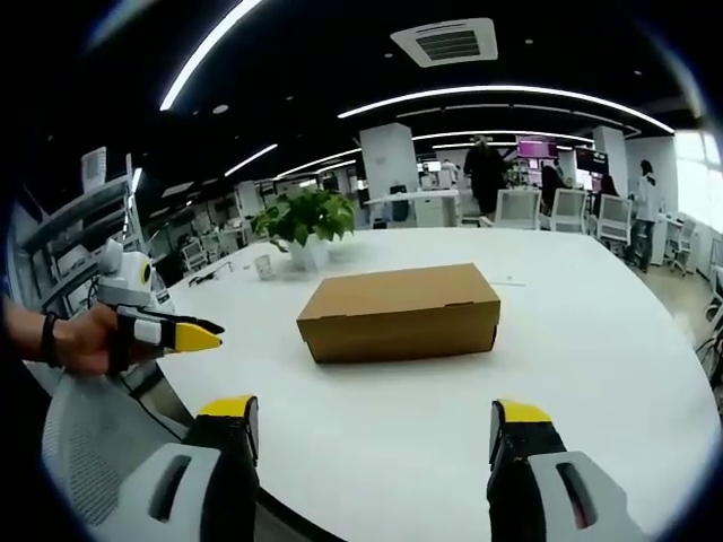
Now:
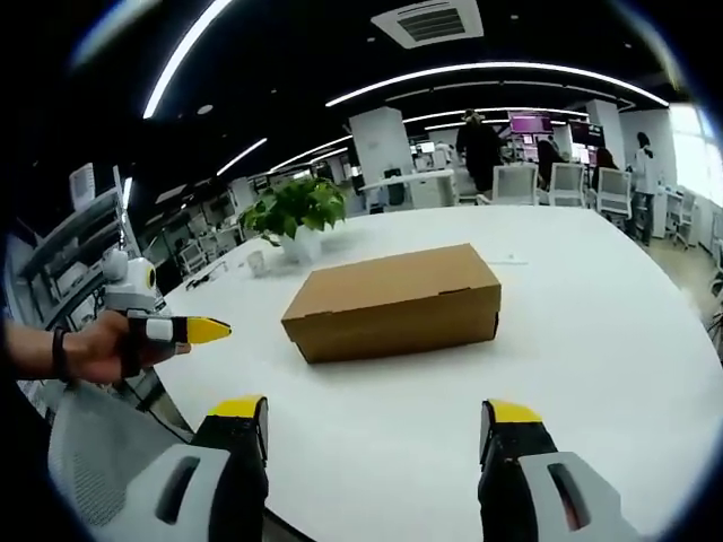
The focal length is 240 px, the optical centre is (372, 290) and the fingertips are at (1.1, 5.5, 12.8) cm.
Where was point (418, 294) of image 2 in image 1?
[425, 304]
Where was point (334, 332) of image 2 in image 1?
[345, 335]
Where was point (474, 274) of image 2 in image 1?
[476, 291]
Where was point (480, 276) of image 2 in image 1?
[482, 292]
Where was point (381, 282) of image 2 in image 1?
[391, 293]
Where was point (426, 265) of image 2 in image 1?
[432, 280]
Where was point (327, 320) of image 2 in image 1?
[340, 323]
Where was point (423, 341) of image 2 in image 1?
[426, 349]
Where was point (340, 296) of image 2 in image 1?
[352, 302]
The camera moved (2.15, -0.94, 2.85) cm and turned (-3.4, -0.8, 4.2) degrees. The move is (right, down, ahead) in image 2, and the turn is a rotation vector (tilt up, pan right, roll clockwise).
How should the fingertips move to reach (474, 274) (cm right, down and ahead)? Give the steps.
In image 1: (476, 291)
Lens distortion: small
With the camera's turn undone = (476, 291) rotated by (3.4, 0.8, -4.2) degrees = (480, 269)
Disparity in x = 480 - 474 = 6 px, too small to triangulate
Depth: about 29.3 cm
Right of the camera: about 13.3 cm
Down from the camera: about -2.1 cm
From the fingertips = (right, down, depth) - fingertips = (13.3, -2.1, 29.3) - (1.1, 5.5, 12.8) = (12.2, -7.6, 16.5) cm
Is that point where the fingertips would close? no
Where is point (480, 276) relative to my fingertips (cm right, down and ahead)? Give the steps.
In image 1: (482, 292)
Lens distortion: small
With the camera's turn undone = (482, 292) rotated by (3.4, 0.8, -4.2) degrees = (486, 269)
Disparity in y = 269 - 276 = -7 px, too small to triangulate
Depth: about 28.6 cm
Right of the camera: about 13.9 cm
Down from the camera: about -1.9 cm
From the fingertips = (right, down, depth) - fingertips = (13.9, -1.9, 28.6) - (1.1, 5.5, 12.8) = (12.8, -7.4, 15.8) cm
Is that point where the fingertips would close? no
